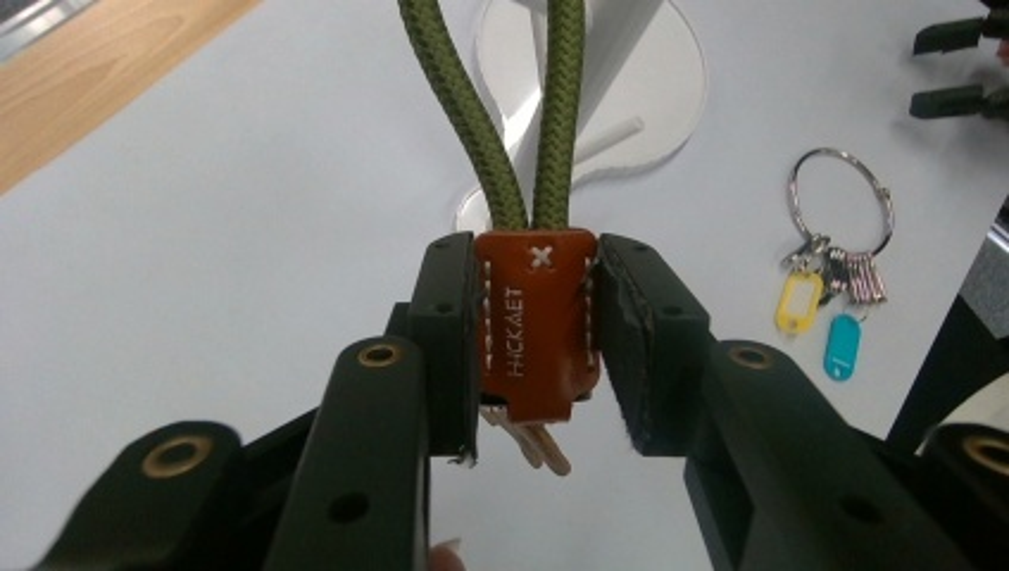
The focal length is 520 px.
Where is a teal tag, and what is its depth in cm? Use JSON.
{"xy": [845, 329], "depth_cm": 35.5}
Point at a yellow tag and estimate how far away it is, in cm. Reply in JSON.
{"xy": [803, 284], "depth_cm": 35.3}
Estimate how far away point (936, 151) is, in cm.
41.5
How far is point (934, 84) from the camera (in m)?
0.43
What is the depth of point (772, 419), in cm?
6.3
